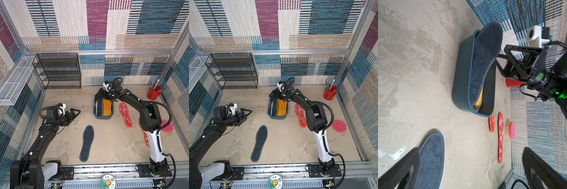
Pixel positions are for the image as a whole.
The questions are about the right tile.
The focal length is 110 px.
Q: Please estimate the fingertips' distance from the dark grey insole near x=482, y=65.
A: 10 inches
